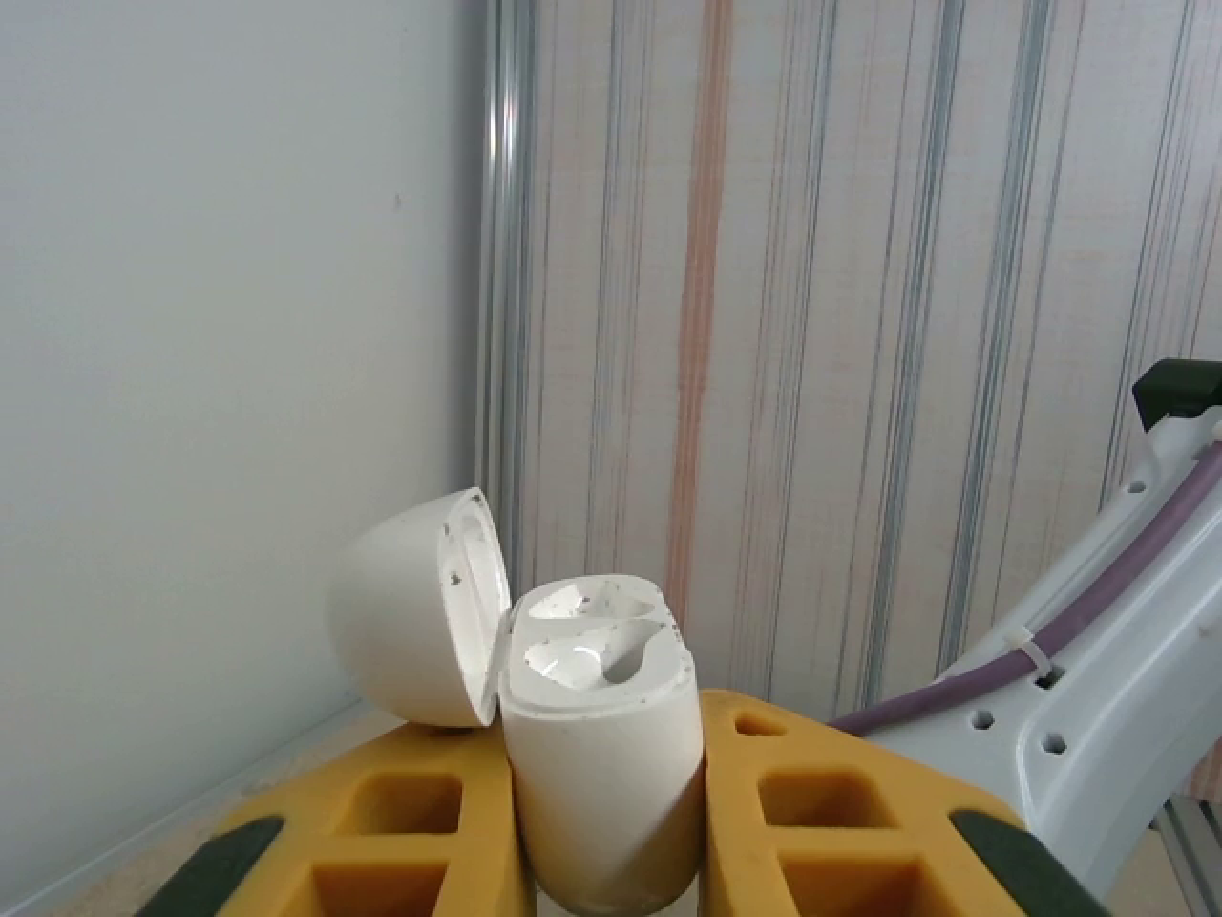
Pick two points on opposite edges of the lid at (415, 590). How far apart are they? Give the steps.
True size ≈ 2.3 cm
Endpoints: (400, 514), (442, 725)
Apparent size = √((442 − 400)² + (725 − 514)²) = 215 px
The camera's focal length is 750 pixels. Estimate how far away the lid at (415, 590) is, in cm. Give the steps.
Distance from the camera = focal length × true size ÷ apparent size = 750 × 2.3 ÷ 215 = 8.0 cm
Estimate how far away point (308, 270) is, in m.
0.73
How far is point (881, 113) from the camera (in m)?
0.72
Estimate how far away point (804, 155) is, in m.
0.76
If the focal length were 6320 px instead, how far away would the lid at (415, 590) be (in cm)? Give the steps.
Distance from the camera = focal length × true size ÷ apparent size = 6320 × 2.3 ÷ 215 = 67.6 cm
